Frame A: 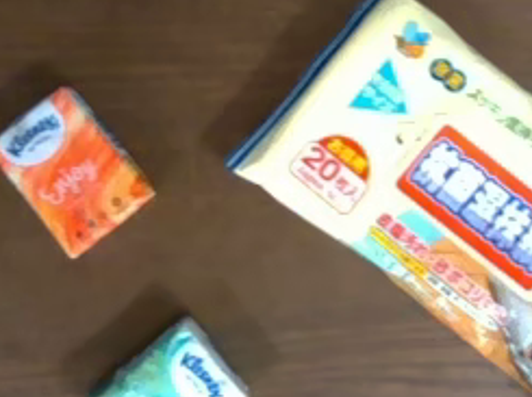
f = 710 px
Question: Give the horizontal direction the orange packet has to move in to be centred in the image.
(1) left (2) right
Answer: 2

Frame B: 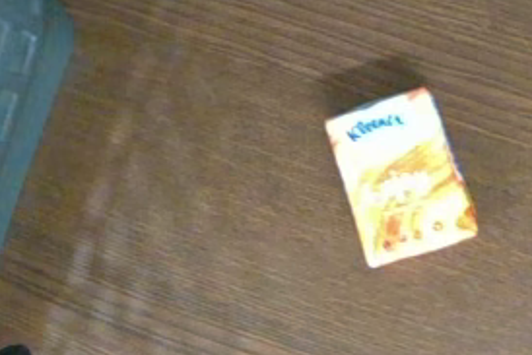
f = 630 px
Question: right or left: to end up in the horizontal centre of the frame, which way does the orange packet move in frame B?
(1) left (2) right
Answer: 1

